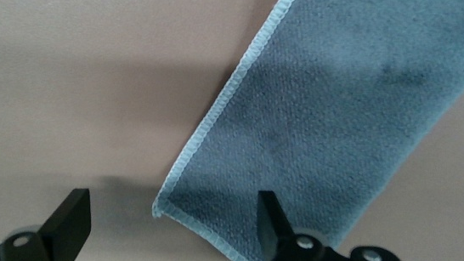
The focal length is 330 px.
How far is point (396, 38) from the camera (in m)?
0.154
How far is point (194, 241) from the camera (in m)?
0.177
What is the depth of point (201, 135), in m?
0.163
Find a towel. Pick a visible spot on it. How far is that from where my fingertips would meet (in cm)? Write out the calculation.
Where the fingertips would meet: at (176, 201), depth ≈ 16.4 cm
Towel: at (353, 65), depth ≈ 15.5 cm
Forward = object depth − fingertip depth = 15.5 − 16.4 = -0.9 cm
Right of the fingertips ≈ 8.5 cm
Down from the fingertips ≈ -6.7 cm
Distance = √(forward² + right² + down²) = √((-0.9)² + 8.5² + (-6.7)²) = 10.9 cm
